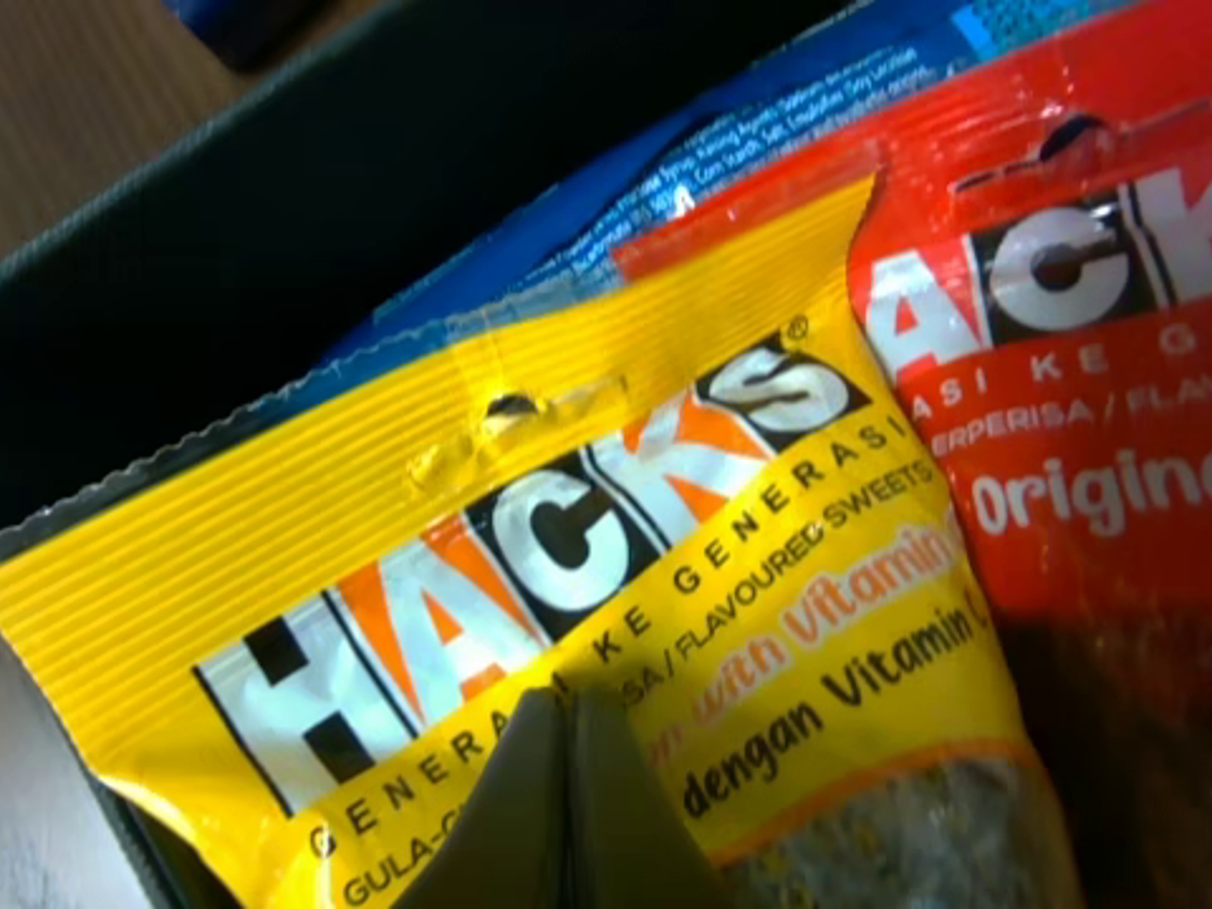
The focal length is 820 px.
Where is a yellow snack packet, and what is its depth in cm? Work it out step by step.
Pixel: (622, 503)
Edges: (120, 791), (961, 543)
Span in the image = sqrt((961 - 120)^2 + (791 - 543)^2) = 877 px
Real span ≈ 9.9 cm
Depth = focal length * real span / span in the image = 820 * 9.9 / 877 = 9.3 cm
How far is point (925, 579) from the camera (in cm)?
9.1
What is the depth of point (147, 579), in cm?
8.8
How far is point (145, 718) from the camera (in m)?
0.09
